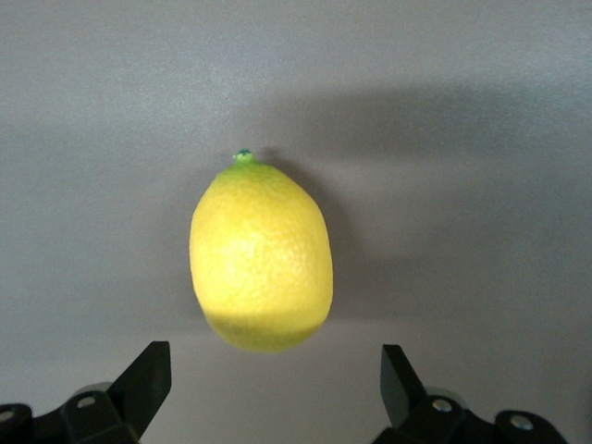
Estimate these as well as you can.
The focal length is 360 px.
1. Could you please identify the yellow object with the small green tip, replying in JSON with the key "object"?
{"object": "lemon"}
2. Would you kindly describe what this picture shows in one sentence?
A yellow lemon with a green tip rests on a plain gray surface, with two black gripper jaws visible at the bottom edge.
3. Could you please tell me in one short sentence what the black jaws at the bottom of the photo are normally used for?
They are normally used for gripping and picking up objects.
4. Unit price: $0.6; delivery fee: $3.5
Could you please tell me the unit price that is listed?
The unit price is $0.6.
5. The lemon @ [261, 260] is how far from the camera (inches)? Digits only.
5.1
